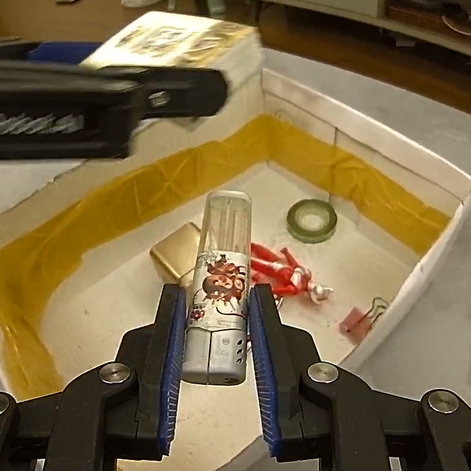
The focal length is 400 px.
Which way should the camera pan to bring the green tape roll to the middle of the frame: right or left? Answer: right
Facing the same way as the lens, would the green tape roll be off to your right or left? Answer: right
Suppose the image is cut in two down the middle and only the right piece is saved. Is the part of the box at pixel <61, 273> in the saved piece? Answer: no
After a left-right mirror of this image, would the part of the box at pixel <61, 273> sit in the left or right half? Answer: right
